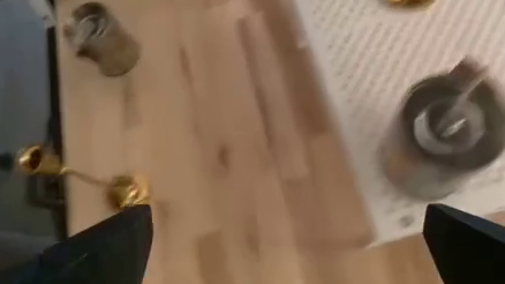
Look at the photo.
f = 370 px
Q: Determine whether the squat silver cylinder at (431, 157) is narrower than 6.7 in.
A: yes
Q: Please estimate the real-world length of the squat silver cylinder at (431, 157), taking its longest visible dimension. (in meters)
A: ~0.103 m
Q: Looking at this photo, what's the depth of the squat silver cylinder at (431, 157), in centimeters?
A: ~25.5 cm
